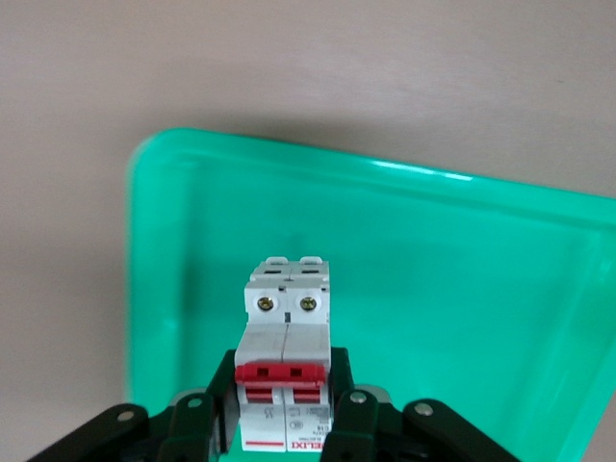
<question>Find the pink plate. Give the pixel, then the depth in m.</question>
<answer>pink plate not found</answer>
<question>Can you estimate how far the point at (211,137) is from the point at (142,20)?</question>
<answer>0.088 meters</answer>
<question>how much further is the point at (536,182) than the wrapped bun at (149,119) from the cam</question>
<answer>not in this picture</answer>
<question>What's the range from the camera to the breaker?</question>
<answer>0.149 meters</answer>
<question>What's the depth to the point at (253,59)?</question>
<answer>0.232 meters</answer>
